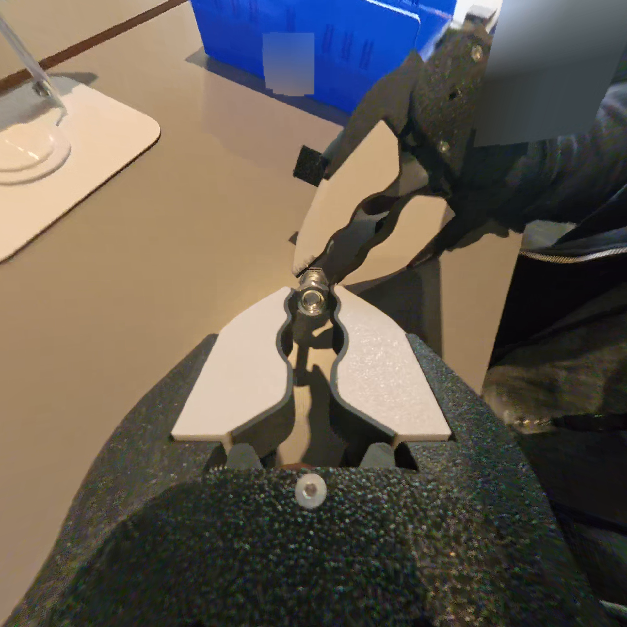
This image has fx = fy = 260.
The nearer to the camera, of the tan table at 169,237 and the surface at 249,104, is the tan table at 169,237.
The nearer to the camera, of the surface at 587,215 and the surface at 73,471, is the surface at 73,471.
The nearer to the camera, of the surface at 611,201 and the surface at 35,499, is the surface at 35,499.
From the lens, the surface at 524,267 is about 0.280 metres away.
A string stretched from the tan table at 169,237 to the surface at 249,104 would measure 0.216 metres.
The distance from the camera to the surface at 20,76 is 0.305 metres.
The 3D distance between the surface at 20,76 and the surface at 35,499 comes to 0.448 metres.
